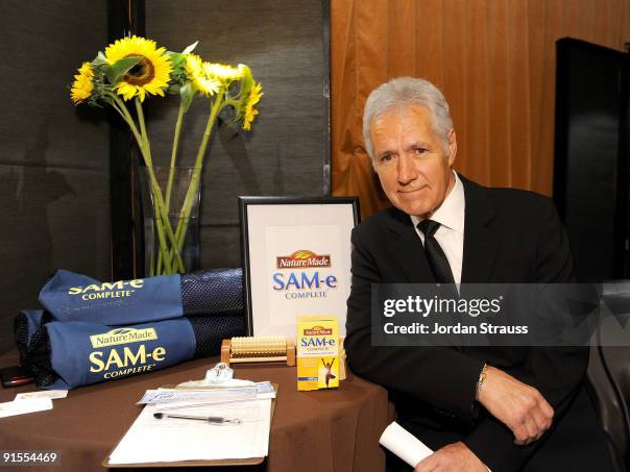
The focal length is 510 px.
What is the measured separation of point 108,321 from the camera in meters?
1.25

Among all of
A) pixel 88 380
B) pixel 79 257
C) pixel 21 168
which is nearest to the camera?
pixel 88 380

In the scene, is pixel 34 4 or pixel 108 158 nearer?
pixel 34 4

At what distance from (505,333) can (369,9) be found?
1.37 metres

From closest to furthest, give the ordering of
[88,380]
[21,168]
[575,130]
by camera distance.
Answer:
[88,380] → [21,168] → [575,130]

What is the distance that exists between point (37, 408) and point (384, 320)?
79 centimetres

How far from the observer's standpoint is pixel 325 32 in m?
1.90

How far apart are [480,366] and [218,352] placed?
68cm

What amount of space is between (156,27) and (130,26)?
0.09 m

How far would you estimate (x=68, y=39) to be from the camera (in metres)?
1.63

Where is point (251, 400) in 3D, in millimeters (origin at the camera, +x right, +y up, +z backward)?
(-135, -354, -1094)

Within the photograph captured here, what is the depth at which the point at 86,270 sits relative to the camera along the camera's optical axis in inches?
68.2

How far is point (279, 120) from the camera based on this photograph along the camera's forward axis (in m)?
1.89

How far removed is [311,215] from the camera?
5.27ft

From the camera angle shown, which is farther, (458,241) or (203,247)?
(203,247)

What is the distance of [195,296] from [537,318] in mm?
850

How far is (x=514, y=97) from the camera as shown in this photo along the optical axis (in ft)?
7.43

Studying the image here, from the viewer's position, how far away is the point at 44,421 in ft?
3.23

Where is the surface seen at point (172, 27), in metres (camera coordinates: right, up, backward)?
(-0.51, 0.75, -1.83)

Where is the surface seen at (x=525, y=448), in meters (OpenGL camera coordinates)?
(0.45, -0.46, -1.10)

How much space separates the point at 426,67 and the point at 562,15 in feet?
2.59

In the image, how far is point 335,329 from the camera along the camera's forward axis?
1.19 metres

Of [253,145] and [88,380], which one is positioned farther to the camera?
[253,145]
